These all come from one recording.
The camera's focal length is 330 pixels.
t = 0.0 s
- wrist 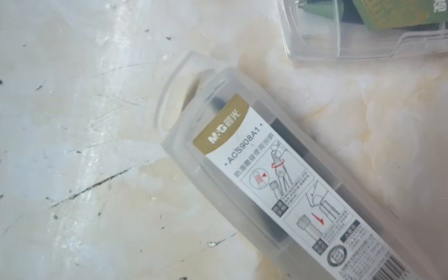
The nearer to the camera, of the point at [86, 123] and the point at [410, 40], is the point at [410, 40].
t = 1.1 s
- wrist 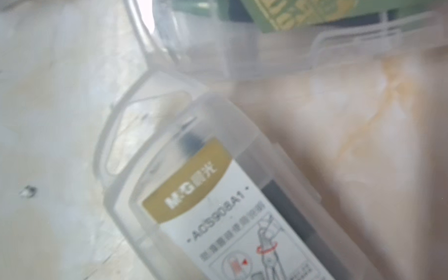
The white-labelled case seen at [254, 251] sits 8.3 centimetres from the camera.
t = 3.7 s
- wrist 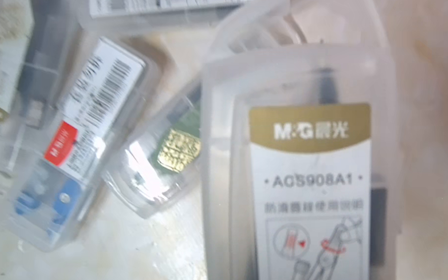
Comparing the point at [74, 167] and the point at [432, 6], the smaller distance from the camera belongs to the point at [432, 6].
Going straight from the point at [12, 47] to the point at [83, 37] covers 3.7 centimetres.
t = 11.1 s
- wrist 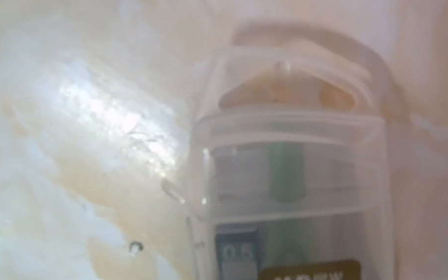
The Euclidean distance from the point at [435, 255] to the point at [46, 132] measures 10.1 centimetres.
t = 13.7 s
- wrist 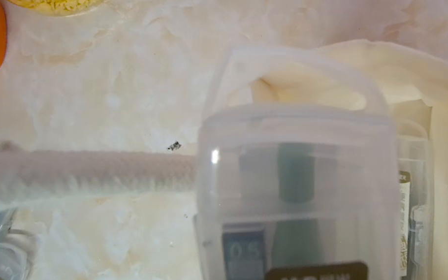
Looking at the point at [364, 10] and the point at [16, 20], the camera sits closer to the point at [364, 10].
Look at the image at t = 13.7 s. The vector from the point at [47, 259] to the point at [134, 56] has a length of 19.6 centimetres.
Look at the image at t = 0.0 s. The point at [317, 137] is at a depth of 14.6 centimetres.
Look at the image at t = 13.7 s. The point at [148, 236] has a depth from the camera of 33.1 centimetres.
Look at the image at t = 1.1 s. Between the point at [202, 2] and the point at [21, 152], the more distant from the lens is the point at [21, 152].
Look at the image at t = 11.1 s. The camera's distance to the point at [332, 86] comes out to 7.0 centimetres.
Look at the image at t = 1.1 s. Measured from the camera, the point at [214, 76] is 10.2 centimetres away.
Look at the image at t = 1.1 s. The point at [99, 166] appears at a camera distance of 11.5 centimetres.
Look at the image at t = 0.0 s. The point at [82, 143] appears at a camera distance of 15.6 centimetres.
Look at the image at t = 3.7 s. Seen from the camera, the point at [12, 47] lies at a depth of 23.6 centimetres.
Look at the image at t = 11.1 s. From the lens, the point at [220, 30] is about 7.0 centimetres away.
